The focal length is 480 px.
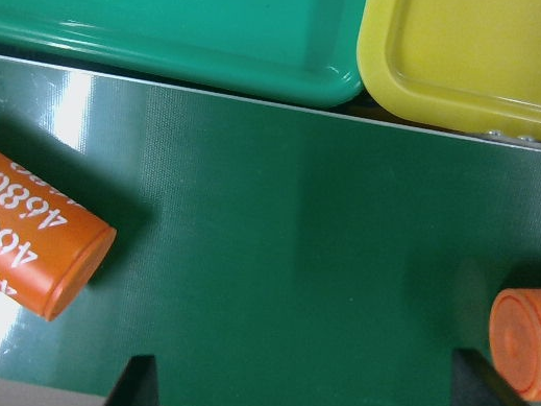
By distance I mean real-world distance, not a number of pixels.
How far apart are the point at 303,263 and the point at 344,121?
6.6cm

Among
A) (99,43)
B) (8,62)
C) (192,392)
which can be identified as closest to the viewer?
(8,62)

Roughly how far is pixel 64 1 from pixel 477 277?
0.261 metres

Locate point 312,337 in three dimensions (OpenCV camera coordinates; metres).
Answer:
(0.019, 0.062, 0.227)

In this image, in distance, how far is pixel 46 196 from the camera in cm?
19.3

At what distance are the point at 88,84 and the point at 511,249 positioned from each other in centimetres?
20.3

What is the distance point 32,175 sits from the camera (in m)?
0.203

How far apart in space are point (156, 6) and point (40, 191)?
13.3 centimetres

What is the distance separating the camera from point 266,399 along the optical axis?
23.1 cm

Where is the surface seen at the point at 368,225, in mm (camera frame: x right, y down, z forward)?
(44, 10, 219)

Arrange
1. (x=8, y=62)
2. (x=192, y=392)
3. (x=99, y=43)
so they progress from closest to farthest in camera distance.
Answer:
(x=8, y=62)
(x=192, y=392)
(x=99, y=43)

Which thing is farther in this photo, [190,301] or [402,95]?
[402,95]

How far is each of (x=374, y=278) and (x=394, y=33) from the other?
13.4 centimetres

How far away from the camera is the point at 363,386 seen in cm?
23.0

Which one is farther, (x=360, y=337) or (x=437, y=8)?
(x=437, y=8)

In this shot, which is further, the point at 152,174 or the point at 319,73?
the point at 319,73

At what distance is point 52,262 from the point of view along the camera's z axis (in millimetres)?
181

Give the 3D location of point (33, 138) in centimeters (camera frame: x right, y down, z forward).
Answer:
(-10.5, -2.9, 21.3)

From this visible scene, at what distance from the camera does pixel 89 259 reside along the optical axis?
0.190 m

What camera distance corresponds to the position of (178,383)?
0.230 meters

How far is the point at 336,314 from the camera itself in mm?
225

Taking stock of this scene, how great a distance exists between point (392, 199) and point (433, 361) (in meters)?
0.079

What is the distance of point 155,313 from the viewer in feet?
0.739
